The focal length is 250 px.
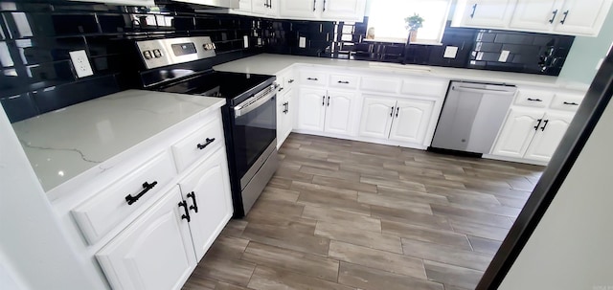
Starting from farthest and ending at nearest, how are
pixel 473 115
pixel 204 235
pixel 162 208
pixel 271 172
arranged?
pixel 473 115
pixel 271 172
pixel 204 235
pixel 162 208

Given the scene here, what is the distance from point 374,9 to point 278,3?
1.15 meters

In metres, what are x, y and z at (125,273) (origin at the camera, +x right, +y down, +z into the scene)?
(-0.65, 0.46, 0.89)

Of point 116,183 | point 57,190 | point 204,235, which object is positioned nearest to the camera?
point 57,190

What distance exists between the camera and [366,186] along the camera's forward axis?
2236 millimetres

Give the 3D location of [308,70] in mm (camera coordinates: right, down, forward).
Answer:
(28, -867, 2854)

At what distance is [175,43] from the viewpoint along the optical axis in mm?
1682

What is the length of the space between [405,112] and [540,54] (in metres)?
1.62

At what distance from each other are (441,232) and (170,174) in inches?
70.0

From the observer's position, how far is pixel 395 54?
3.05m

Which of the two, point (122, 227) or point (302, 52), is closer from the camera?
point (122, 227)

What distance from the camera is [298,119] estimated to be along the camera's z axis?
10.2ft

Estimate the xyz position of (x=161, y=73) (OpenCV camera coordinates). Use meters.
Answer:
(-0.93, -0.46, 1.58)

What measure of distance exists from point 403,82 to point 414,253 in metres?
1.77

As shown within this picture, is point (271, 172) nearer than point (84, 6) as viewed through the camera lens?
No

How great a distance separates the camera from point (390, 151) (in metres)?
2.87

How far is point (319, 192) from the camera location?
212cm

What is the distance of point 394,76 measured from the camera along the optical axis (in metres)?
2.65

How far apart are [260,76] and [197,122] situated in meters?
0.90

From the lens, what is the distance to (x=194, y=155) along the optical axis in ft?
3.94

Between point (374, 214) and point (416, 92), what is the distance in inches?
59.1

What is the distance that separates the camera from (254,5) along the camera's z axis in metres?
2.33
